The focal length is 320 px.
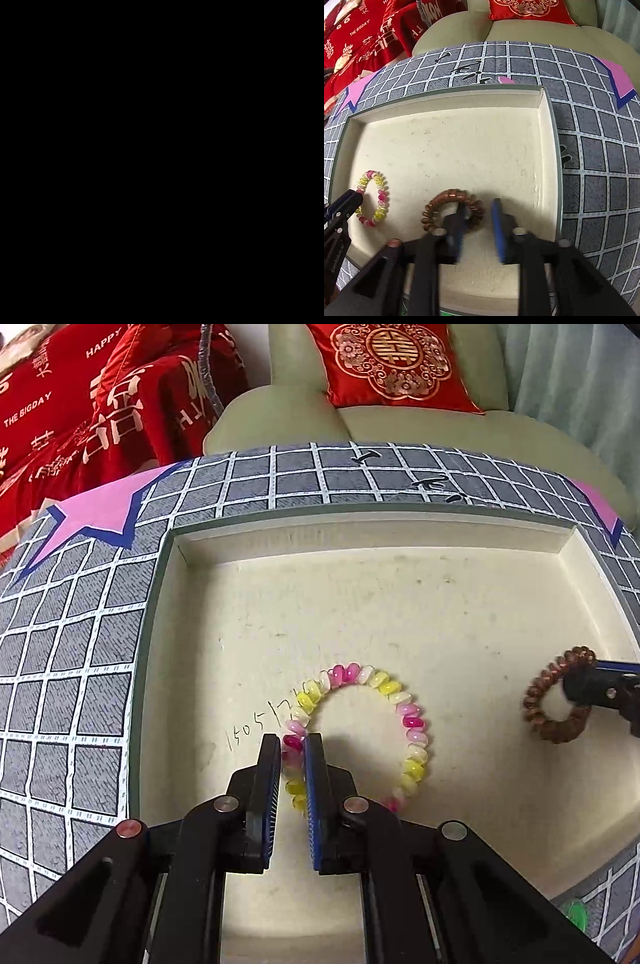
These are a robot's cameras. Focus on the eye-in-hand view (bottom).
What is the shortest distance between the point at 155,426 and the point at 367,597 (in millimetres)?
627

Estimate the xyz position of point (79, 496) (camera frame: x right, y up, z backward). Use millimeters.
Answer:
(-272, 179, -256)

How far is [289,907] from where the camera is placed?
0.097 m

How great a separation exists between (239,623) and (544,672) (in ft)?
0.561

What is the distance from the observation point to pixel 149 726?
0.113m

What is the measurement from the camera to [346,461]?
24.8 cm

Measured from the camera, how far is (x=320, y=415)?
18.76 inches

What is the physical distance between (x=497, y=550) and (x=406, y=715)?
5.72 inches

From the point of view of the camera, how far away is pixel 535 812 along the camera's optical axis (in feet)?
0.368

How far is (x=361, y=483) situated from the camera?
0.227 meters

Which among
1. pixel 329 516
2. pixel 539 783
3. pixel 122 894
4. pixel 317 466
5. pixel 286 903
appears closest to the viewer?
pixel 122 894

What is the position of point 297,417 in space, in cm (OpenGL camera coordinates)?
(-2.9, 39.8, -44.7)

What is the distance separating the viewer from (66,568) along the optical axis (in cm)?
19.6

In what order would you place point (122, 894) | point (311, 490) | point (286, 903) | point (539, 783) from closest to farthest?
1. point (122, 894)
2. point (286, 903)
3. point (539, 783)
4. point (311, 490)

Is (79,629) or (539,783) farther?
(79,629)

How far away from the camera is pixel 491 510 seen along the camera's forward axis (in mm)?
170

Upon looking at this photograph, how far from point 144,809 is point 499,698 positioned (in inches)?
6.64

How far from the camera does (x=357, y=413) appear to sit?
572mm

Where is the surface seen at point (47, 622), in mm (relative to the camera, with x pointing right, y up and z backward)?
(-201, 20, -170)

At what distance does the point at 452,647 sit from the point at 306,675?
77 millimetres

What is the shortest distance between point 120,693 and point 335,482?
21.3 centimetres

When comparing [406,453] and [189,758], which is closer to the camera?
[189,758]

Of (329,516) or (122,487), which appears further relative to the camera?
(122,487)
